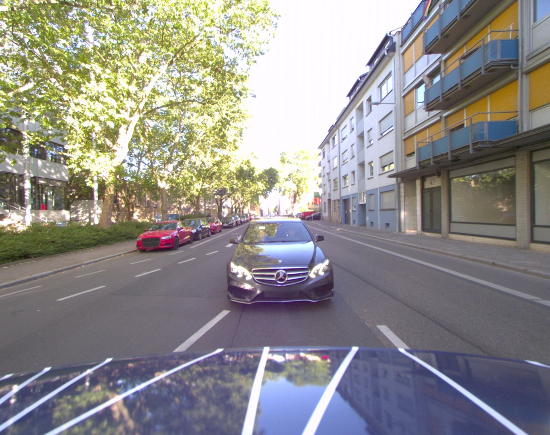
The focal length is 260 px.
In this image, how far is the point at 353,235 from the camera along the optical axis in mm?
19598

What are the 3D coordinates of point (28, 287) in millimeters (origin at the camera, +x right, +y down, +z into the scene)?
(-6745, 1898, 6963)

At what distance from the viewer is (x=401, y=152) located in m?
17.4

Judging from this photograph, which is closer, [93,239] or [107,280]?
[107,280]

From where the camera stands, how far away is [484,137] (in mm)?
9257

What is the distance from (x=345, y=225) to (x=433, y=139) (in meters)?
18.4

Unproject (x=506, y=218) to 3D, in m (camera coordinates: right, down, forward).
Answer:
(11.27, 0.05, 13.13)

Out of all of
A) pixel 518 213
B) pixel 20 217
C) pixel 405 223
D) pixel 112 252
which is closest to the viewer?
pixel 518 213

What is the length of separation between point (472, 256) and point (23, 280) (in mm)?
14118

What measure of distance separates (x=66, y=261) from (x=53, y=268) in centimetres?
132

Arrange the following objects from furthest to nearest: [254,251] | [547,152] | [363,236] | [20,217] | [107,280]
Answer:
1. [20,217]
2. [363,236]
3. [547,152]
4. [107,280]
5. [254,251]

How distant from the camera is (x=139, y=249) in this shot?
11.9 m

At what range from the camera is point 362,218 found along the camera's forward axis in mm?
26353

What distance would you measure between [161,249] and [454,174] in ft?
46.4

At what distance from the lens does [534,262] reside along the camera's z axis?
7.98 m

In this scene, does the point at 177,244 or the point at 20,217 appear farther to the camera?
the point at 20,217

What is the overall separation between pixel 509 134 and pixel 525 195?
215cm

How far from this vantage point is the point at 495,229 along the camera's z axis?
10.5 meters

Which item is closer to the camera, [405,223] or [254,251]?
[254,251]

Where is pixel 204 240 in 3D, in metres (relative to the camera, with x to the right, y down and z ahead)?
(-4.99, 1.57, 18.24)

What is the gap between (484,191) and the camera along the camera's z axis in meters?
13.1

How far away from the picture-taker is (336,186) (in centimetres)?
3647

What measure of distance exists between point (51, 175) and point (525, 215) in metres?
34.6
